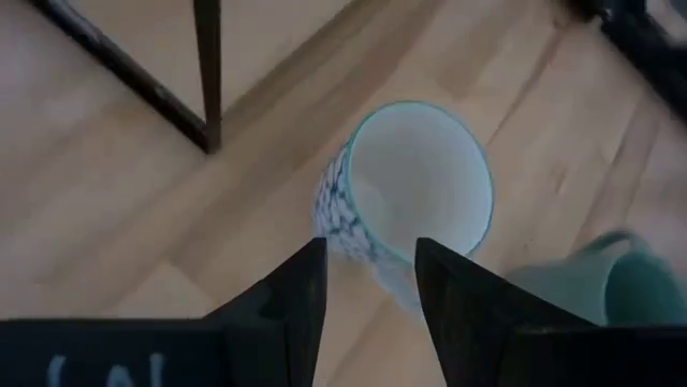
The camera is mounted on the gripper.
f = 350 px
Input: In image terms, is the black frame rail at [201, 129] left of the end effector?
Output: yes
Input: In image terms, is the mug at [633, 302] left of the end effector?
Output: no
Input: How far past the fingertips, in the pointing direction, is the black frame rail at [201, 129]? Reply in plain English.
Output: Only counting the approach direction, the black frame rail at [201, 129] is forward of the fingertip plane by 11.1 centimeters.
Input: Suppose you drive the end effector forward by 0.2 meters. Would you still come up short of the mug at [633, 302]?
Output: no
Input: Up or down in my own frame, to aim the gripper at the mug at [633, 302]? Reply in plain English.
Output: In the gripper frame, pointing straight at the mug at [633, 302] requires the gripper to move down.
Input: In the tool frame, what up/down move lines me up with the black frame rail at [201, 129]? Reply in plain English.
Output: For the arm to point straight at the black frame rail at [201, 129], its up/down shift in gripper coordinates is 2.3 centimeters up.
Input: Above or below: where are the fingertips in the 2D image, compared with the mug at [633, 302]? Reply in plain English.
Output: The fingertips appear above the mug at [633, 302] in the 2D image.
